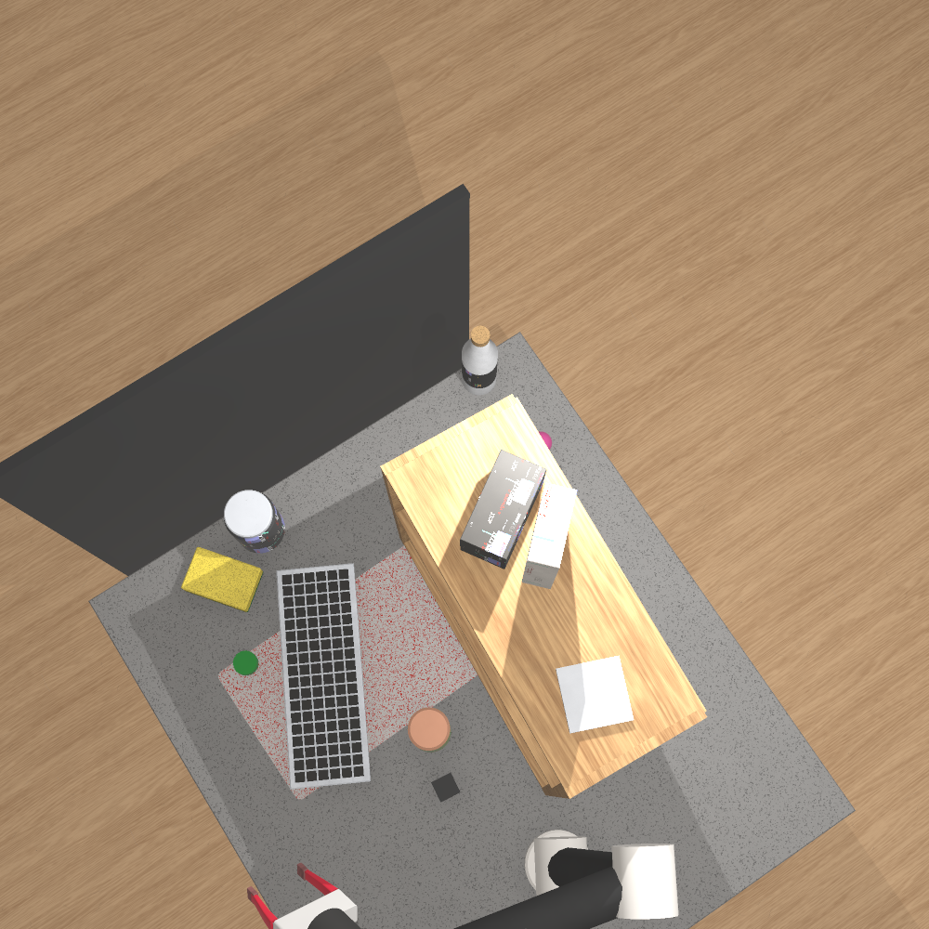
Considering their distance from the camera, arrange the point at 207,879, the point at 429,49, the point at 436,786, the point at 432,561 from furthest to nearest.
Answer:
the point at 429,49 > the point at 207,879 > the point at 436,786 > the point at 432,561

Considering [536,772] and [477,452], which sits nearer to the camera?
[477,452]

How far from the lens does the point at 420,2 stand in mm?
3266

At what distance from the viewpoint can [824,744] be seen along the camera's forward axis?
2835mm

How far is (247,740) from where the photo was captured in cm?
214.3

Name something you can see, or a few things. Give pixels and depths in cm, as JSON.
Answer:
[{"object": "sponge", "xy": [222, 579], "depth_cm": 217.4}, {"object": "box", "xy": [503, 509], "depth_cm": 162.9}]

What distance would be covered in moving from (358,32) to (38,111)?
805 millimetres

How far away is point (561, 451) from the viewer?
2257 mm

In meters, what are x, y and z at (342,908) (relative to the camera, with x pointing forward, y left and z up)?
(1.871, 0.175, -0.634)

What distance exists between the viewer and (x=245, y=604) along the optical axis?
2164 mm

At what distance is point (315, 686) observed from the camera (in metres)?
2.15

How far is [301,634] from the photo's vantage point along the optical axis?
216.7 cm

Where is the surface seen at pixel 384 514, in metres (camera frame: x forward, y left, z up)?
(2.232, 0.137, -0.085)

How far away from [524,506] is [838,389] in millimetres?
1618

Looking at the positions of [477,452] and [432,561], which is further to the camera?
[432,561]

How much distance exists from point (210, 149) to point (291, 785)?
169.6 cm

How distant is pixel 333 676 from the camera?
215.3 centimetres

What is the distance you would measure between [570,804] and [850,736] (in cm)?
98.1
